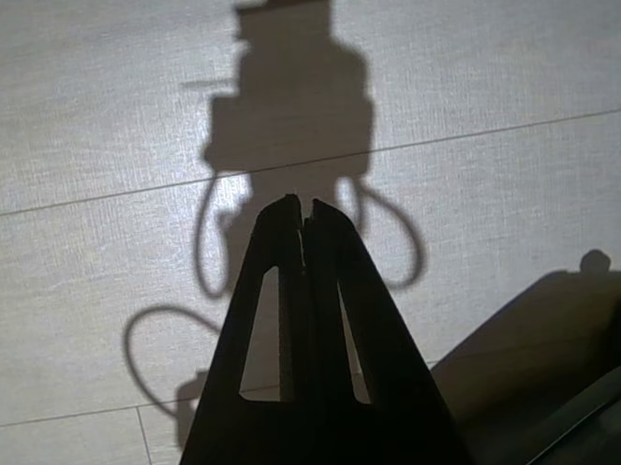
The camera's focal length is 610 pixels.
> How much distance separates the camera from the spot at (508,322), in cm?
56.1 cm
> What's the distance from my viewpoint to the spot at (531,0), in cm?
50.8 cm
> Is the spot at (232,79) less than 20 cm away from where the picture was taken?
No
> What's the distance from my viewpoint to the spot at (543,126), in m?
0.529 m
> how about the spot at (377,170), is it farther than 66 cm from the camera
No
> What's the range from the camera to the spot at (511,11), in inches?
20.0 in
